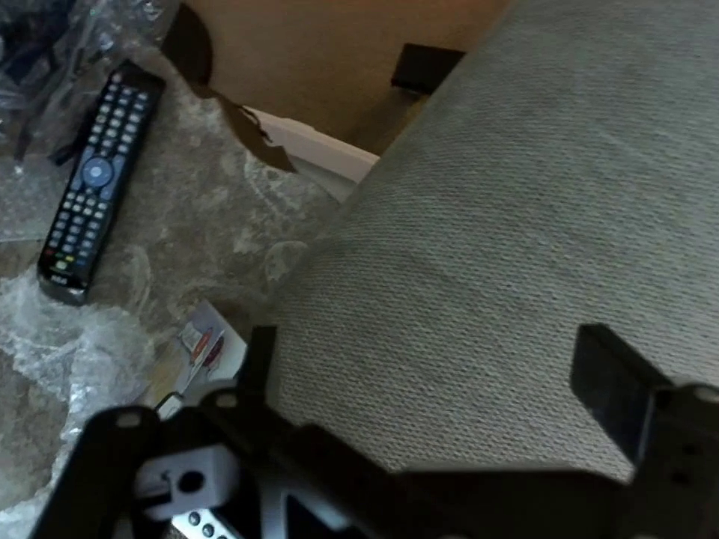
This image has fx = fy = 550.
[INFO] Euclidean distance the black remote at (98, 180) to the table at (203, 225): 0.094 m
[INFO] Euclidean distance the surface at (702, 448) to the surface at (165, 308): 0.428 m
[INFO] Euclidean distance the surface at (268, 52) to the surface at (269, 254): 0.816 m
